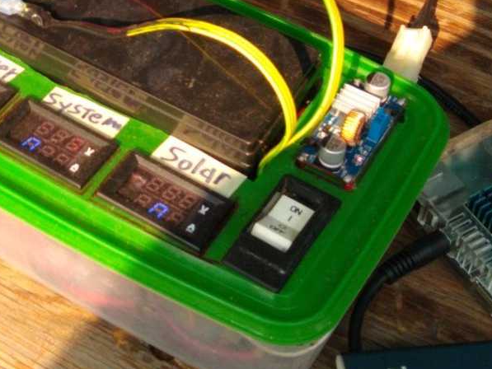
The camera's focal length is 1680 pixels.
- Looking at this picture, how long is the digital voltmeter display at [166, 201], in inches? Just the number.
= 2
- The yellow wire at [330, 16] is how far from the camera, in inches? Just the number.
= 28
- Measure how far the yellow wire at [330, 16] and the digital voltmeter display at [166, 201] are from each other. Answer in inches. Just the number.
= 4
